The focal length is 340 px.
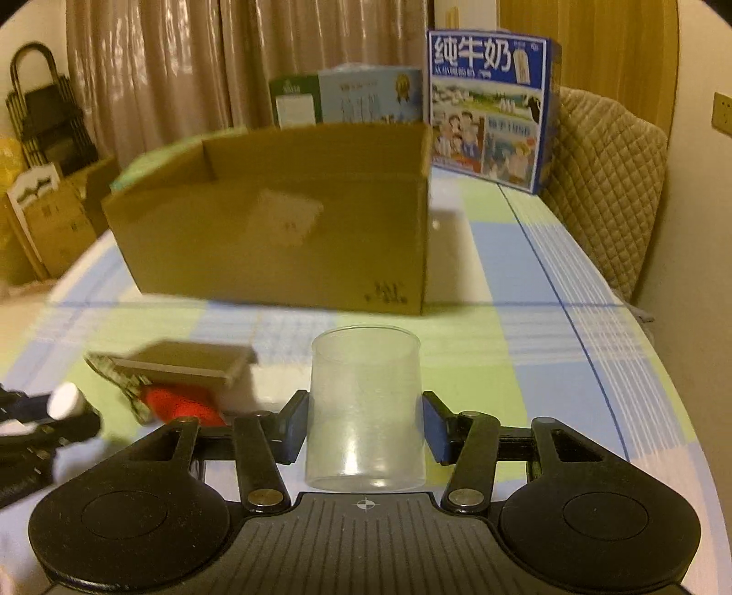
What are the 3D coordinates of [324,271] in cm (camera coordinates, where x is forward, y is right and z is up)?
(28.6, -3.4, 3.8)

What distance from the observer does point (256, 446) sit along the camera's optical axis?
7.7cm

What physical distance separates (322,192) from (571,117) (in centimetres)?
59.5

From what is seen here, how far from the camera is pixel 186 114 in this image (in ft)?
4.076

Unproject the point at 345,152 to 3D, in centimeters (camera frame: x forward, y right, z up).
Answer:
(40.8, -2.6, 21.3)

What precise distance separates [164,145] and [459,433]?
6.067 ft

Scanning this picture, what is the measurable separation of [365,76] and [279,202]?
1.184ft

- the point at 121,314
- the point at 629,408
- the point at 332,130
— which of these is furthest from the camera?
the point at 332,130

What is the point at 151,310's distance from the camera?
0.335 m

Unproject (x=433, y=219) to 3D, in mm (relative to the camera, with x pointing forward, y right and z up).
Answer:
(446, 92, 133)

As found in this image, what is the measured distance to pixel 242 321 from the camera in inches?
12.34

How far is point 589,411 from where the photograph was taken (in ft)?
0.695

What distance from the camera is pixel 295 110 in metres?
0.453

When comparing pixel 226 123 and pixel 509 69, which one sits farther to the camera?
pixel 226 123

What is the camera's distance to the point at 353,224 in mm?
250

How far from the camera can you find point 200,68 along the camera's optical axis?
110.9 cm

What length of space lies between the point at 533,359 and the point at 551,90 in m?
0.439

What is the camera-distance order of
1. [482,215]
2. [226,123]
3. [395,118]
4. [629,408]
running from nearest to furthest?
[629,408]
[482,215]
[395,118]
[226,123]

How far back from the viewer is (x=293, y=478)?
17.9 cm

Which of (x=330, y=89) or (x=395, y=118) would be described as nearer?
(x=330, y=89)

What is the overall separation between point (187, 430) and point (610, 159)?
81.6cm

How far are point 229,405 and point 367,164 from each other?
0.338m

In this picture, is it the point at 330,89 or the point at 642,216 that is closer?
the point at 330,89
